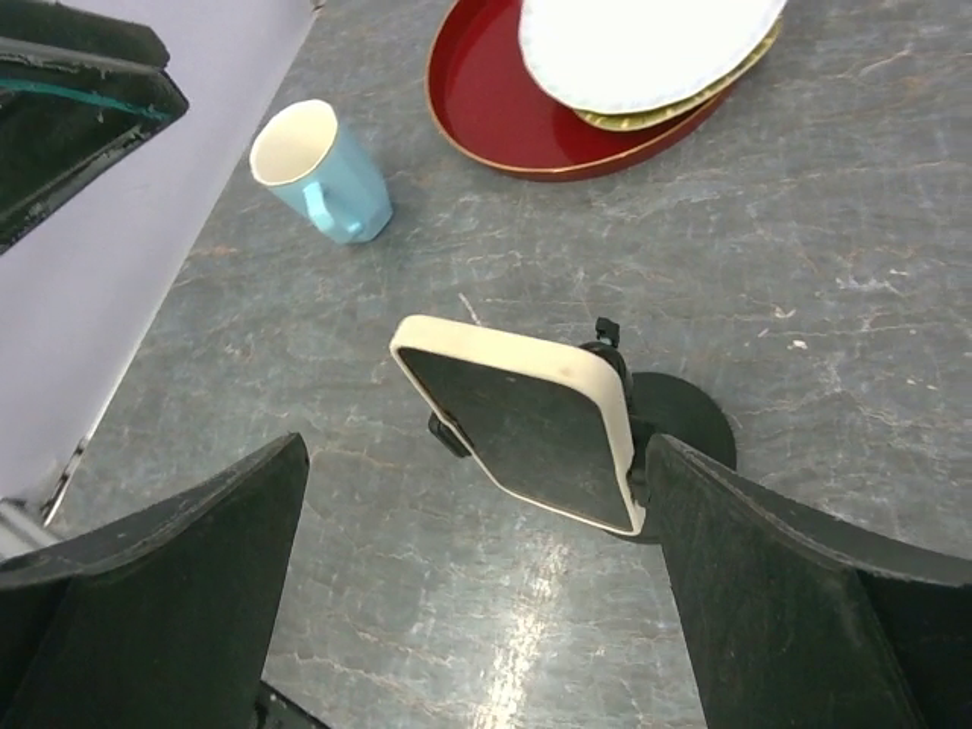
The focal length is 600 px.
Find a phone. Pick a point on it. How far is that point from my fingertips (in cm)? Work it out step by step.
Where the fingertips would meet: pixel (475, 448), depth: about 14.9 cm
Phone: pixel (535, 409), depth: about 18.7 cm
Ahead = object depth - fingertip depth = 18.7 - 14.9 = 3.8 cm
Right of the fingertips: about 1.8 cm
Down from the fingertips: about -0.7 cm
Total distance = sqrt(ahead^2 + right^2 + down^2) = sqrt(3.8^2 + 1.8^2 + (-0.7)^2) = 4.3 cm
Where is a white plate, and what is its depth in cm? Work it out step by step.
Position in the image: (609, 56)
Edge pixels: (524, 56), (744, 56)
Size in pixels = 744 - 524 = 220 px
Real size: about 17.2 cm
Depth = focal length * real size / size in pixels = 600 * 17.2 / 220 = 46.9 cm
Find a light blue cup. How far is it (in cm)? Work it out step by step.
Position in the image: (319, 181)
Edge pixels: (267, 123), (389, 218)
Size in pixels = sqrt((389 - 267)^2 + (218 - 123)^2) = 155 px
Real size: about 12.5 cm
Depth = focal length * real size / size in pixels = 600 * 12.5 / 155 = 48.4 cm
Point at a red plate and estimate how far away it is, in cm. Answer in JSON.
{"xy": [488, 105], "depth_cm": 55.8}
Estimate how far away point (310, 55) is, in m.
0.69
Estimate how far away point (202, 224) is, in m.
0.68
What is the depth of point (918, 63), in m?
0.42
